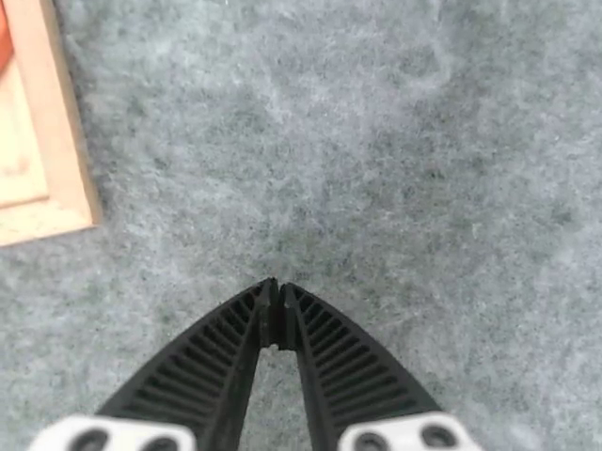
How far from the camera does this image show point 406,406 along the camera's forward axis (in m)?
0.082

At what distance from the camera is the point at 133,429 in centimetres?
7.2

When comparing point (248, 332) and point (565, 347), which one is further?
point (565, 347)

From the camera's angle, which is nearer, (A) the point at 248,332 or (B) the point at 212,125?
(A) the point at 248,332

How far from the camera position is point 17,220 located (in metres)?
0.126

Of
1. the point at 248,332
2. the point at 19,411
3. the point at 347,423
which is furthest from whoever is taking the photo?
the point at 19,411

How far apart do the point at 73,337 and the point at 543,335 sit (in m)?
0.152

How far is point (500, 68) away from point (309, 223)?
82mm

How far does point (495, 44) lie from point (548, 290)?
8.5cm

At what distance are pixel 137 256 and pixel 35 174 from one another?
3.8 centimetres

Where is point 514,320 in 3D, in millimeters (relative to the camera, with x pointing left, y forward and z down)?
(-69, 144, 32)

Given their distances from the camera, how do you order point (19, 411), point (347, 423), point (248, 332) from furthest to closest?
1. point (19, 411)
2. point (248, 332)
3. point (347, 423)

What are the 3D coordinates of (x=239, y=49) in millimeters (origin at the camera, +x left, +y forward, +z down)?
(22, 132, -55)

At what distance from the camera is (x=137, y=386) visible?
8.4 centimetres

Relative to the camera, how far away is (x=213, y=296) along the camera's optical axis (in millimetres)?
133

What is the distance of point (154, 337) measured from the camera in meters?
0.132

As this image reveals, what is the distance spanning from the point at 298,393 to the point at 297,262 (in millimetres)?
42

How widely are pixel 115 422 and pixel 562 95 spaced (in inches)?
6.27

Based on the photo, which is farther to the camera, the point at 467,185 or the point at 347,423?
the point at 467,185

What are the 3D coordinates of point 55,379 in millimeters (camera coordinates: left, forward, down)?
(77, 129, 47)

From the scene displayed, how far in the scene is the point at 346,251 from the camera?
5.39 inches

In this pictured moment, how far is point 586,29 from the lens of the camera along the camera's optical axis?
0.474ft

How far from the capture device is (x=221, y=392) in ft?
0.278
